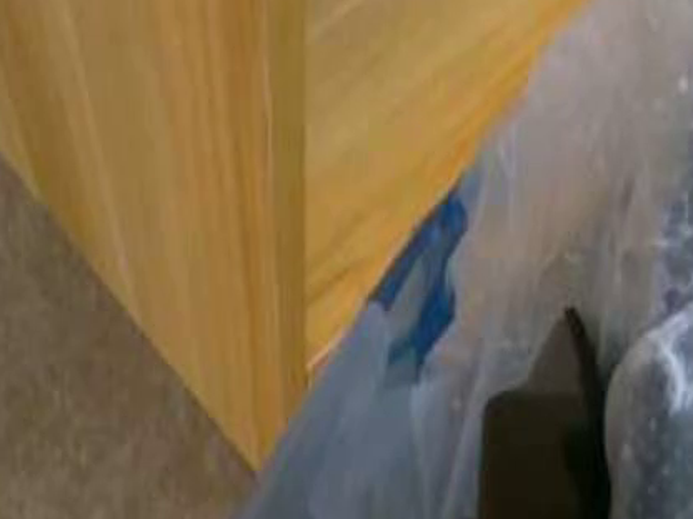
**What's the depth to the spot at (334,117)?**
Approximately 439 mm.

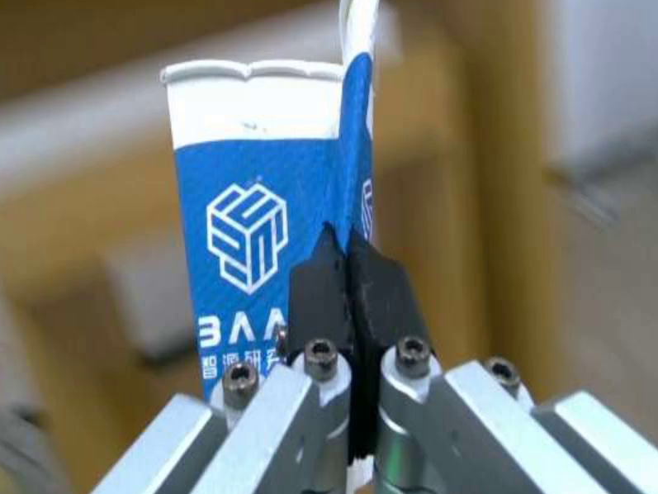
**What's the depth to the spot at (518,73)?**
Approximately 548 mm.

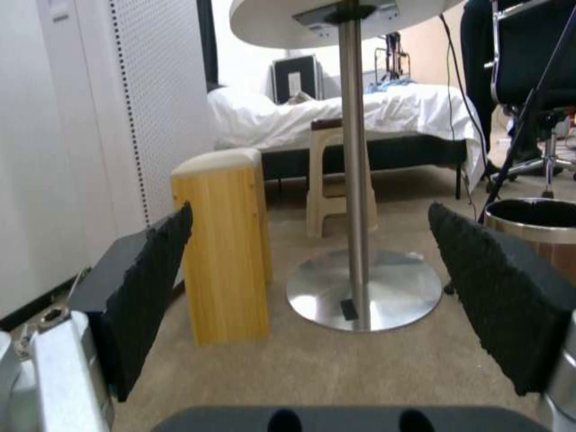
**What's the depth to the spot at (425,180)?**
Approximately 2382 mm.

